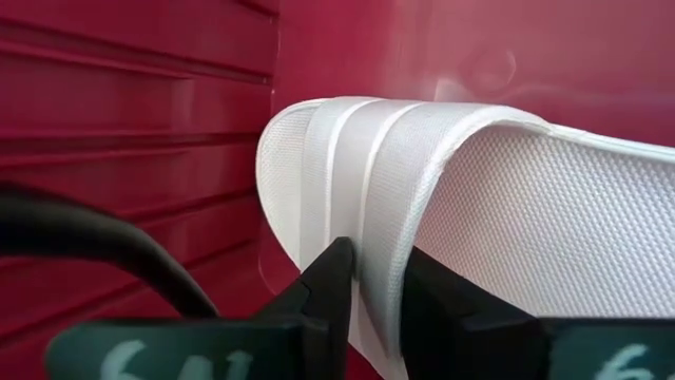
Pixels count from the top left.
Query: From where this photo was taken, how far away is the point at (498, 276)?
Options: 17 centimeters | 8 centimeters | 25 centimeters | 12 centimeters
Result: 12 centimeters
Query: From where this photo was taken, how far away is the point at (521, 98)?
Options: 14 centimeters | 4 centimeters | 26 centimeters | 7 centimeters
Result: 14 centimeters
Query: From where this photo was taken, how far away is the point at (636, 68)?
Options: 7 centimeters | 12 centimeters
Result: 12 centimeters
Query: From where this photo was taken, how far away is the point at (436, 21)?
Options: 101 centimeters | 15 centimeters | 54 centimeters | 28 centimeters
Result: 15 centimeters
Query: From where this photo was taken, how far away is the point at (390, 315)?
Options: 9 centimeters | 16 centimeters
Result: 9 centimeters
Query: From where this photo was taken, how far away is the point at (624, 236)?
Options: 4 centimeters | 10 centimeters | 7 centimeters | 3 centimeters
Result: 10 centimeters
